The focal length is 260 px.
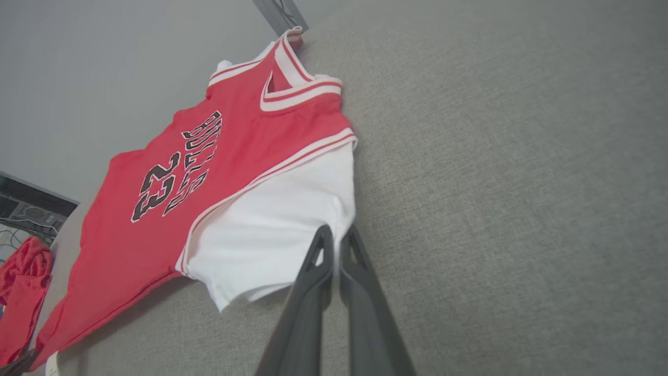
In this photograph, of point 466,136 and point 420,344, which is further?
point 466,136

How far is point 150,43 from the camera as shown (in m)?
0.558

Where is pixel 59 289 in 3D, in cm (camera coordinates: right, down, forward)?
(-39.4, 14.8, 35.2)

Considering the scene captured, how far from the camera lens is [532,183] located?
0.407 feet

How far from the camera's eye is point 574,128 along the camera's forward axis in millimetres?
124

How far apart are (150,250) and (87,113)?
2.265 feet

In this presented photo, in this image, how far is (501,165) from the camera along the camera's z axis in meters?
0.135

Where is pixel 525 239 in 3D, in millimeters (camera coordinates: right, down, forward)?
(88, 24, 116)

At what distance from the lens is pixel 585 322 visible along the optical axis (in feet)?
0.308

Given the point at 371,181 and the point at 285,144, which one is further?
the point at 285,144

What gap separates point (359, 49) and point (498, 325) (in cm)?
24.7

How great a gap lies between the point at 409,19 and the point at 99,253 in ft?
1.397

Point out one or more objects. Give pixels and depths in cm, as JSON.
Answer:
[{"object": "jersey", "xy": [172, 198], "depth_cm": 25.8}]

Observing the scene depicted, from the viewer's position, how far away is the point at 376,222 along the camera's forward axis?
15.5cm

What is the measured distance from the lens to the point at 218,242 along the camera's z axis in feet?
0.536

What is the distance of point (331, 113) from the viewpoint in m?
0.206

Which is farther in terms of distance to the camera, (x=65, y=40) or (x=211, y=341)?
(x=65, y=40)

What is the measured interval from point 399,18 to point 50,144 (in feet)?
3.216
